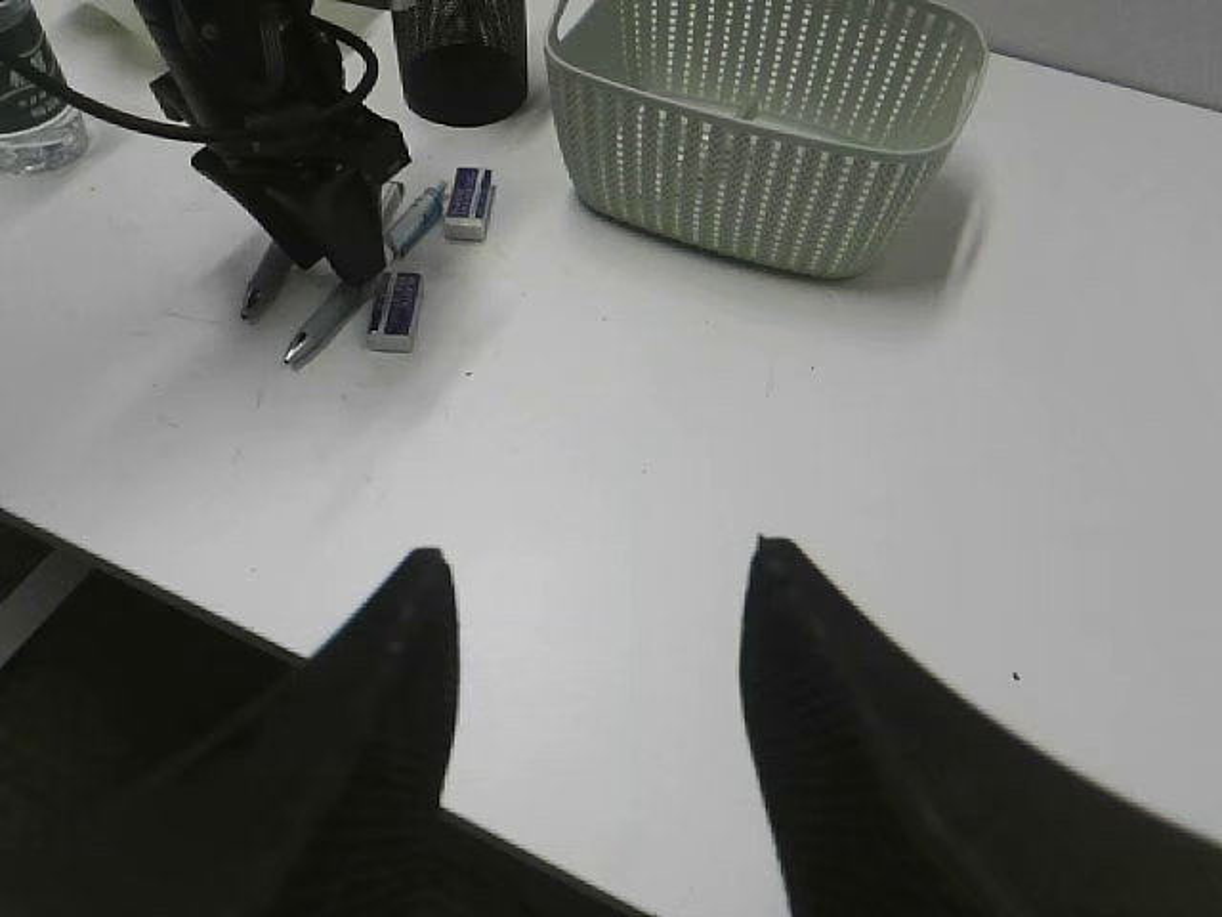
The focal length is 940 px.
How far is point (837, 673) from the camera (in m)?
0.087
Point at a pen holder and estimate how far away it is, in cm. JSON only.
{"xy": [461, 46], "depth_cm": 52.7}
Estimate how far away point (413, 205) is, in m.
0.504
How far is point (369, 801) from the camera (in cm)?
8.0
